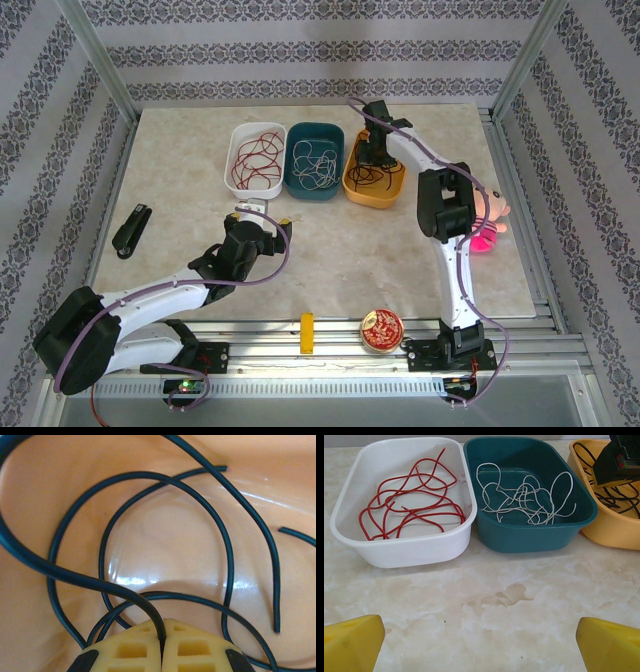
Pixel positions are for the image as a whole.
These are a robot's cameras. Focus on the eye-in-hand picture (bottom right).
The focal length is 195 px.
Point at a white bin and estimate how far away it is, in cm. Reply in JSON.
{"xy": [398, 556], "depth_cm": 21.3}
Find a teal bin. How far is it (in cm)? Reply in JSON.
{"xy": [531, 538], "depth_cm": 24.0}
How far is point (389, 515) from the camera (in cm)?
30.4
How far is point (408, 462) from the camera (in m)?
0.357
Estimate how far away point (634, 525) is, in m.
0.241
